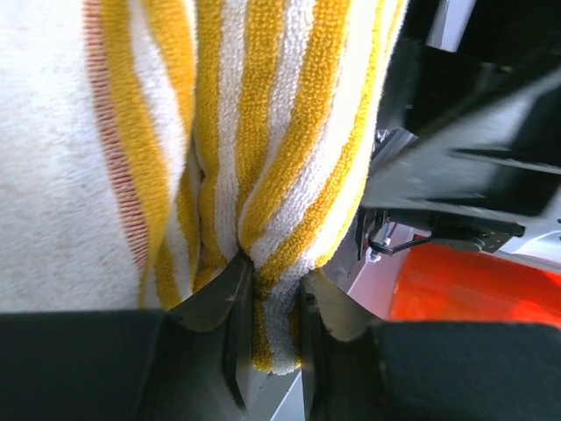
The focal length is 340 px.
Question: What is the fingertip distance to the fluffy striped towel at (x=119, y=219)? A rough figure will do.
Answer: ~7 cm

